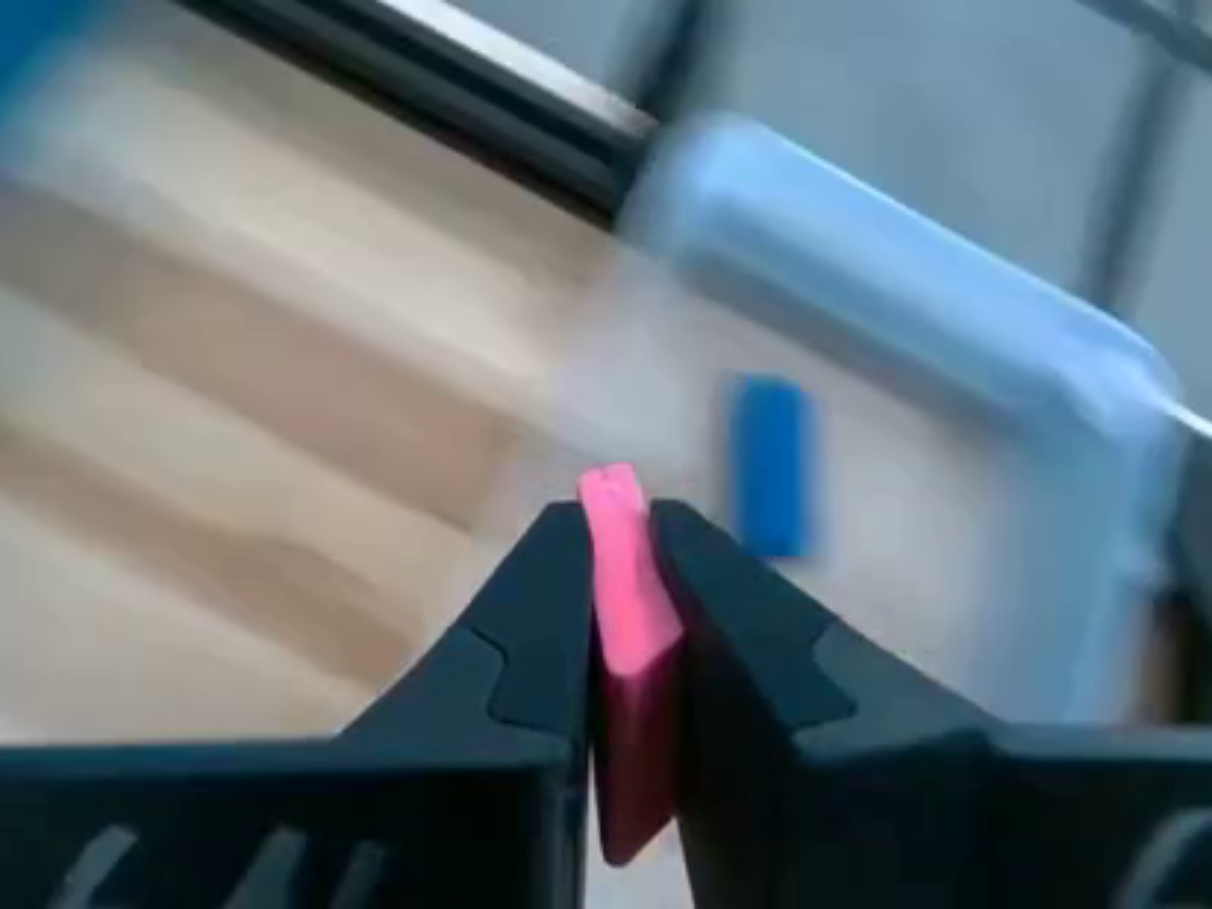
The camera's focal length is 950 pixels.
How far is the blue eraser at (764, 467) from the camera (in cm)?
25.7
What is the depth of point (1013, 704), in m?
0.244
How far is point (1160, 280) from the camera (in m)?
1.431
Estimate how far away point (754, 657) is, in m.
0.069
